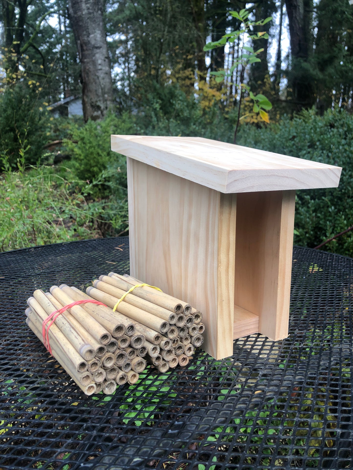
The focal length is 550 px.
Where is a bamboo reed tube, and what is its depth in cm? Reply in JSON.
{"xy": [130, 310], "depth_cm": 46.8}
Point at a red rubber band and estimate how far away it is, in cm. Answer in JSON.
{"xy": [57, 315], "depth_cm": 46.1}
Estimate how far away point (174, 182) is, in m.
0.50
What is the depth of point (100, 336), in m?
0.41
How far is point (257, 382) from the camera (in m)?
0.41
